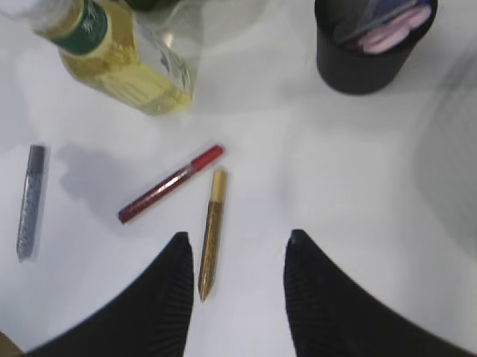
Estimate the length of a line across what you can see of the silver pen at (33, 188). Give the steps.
True size ~ 12.7 cm
Opposite edges: (23, 260), (39, 146)
Size in the image = sqrt((39 - 23)**2 + (260 - 146)**2) = 115 px
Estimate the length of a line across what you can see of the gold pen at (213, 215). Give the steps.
True size ~ 12.9 cm
Opposite edges: (203, 301), (220, 168)
Size in the image = sqrt((220 - 203)**2 + (301 - 168)**2) = 134 px
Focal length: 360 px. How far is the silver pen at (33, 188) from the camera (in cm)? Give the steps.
Depth = focal length * true size / size in the image = 360 * 12.7 / 115 = 39.8 cm
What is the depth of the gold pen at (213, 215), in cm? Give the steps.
Depth = focal length * true size / size in the image = 360 * 12.9 / 134 = 34.7 cm
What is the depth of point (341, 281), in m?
0.086
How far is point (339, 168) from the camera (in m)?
0.347
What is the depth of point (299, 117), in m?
0.361
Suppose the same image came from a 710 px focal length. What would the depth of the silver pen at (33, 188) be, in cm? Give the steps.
Depth = focal length * true size / size in the image = 710 * 12.7 / 115 = 78.4 cm
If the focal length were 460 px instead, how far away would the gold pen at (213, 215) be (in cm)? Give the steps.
Depth = focal length * true size / size in the image = 460 * 12.9 / 134 = 44.3 cm
